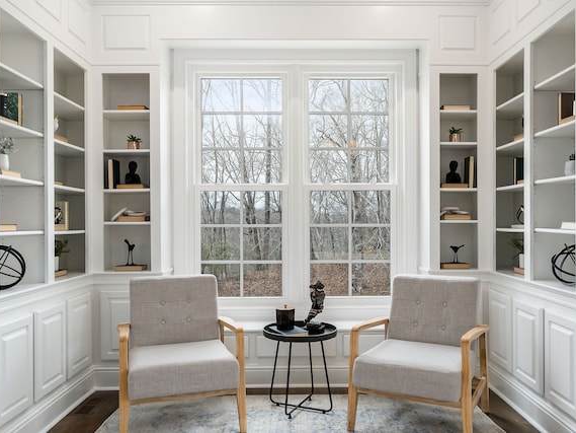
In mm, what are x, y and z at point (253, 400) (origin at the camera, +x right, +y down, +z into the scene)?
(-252, 1345, 3528)

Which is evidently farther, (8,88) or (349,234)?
(349,234)

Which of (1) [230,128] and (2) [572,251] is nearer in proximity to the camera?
(2) [572,251]

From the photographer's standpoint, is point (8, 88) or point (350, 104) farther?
point (350, 104)

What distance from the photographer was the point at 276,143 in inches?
164

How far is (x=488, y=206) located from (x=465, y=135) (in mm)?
707

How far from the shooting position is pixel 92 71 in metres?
3.81

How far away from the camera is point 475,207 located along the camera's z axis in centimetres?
402

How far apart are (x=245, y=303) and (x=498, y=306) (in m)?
2.03

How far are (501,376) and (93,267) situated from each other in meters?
3.23

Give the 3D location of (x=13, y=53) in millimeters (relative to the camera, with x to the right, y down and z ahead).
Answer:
(-1778, -1057, 3140)

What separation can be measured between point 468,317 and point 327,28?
2.42 m

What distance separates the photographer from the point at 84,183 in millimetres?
3833

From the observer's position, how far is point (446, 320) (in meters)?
3.29

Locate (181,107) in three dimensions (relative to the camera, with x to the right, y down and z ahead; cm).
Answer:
(-90, -92, 407)

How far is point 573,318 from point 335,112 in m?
2.41

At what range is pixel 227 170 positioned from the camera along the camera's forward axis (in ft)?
13.7

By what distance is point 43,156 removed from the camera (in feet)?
10.3

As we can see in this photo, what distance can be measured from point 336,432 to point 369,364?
0.50m

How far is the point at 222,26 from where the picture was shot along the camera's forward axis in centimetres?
380

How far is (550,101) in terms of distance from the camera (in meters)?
3.22
